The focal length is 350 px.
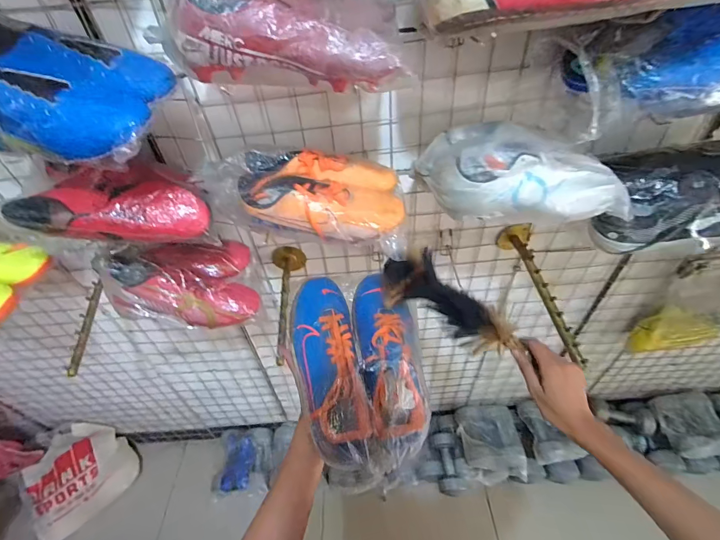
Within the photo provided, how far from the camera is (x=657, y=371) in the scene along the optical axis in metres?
1.29

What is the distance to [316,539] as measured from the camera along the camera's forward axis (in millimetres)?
1216

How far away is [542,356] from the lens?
500mm

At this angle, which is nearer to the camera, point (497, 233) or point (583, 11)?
point (583, 11)

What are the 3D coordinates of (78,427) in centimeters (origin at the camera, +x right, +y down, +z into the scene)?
(-110.2, 61.7, 132.5)

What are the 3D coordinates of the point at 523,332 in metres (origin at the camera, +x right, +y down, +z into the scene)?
(0.449, 0.172, 0.997)

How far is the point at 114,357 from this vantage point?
104.4 cm

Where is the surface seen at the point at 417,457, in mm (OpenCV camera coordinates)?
(209, 697, 1322)

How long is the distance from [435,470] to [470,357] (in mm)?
478

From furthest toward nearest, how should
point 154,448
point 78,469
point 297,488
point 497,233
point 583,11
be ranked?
point 154,448 → point 78,469 → point 497,233 → point 297,488 → point 583,11

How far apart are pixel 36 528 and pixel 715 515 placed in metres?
1.78

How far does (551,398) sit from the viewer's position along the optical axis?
0.48 metres

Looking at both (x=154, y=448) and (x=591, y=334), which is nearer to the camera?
(x=591, y=334)

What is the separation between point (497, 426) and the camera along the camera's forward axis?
1.32 meters

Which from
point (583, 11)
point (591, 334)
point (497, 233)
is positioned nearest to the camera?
point (583, 11)

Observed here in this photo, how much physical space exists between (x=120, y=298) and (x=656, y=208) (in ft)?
2.85

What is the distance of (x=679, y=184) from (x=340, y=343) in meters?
0.52

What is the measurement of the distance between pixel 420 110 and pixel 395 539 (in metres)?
1.36

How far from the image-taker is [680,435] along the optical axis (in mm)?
1284

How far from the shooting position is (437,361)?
1.18 m

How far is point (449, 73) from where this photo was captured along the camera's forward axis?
53.5 centimetres

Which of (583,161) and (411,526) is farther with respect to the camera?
(411,526)

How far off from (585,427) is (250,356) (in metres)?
0.87
